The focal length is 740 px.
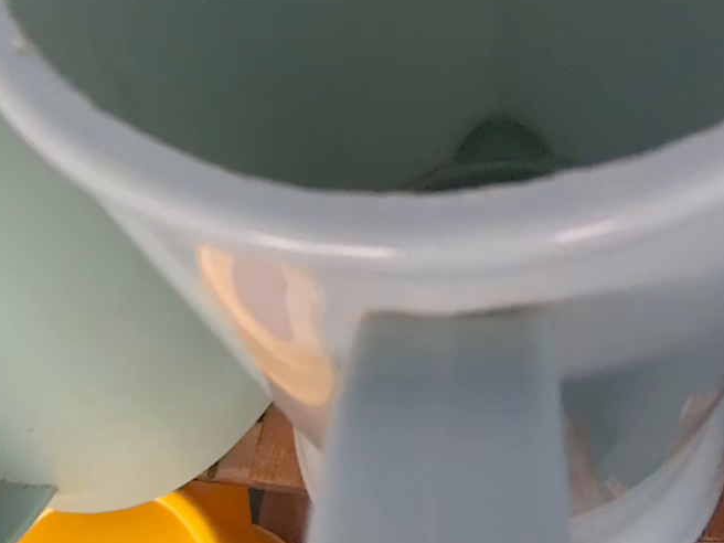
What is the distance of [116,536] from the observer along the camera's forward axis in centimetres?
26.4

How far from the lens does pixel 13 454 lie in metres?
0.207

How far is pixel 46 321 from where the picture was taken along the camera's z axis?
6.89 inches

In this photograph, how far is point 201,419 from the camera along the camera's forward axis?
0.759ft
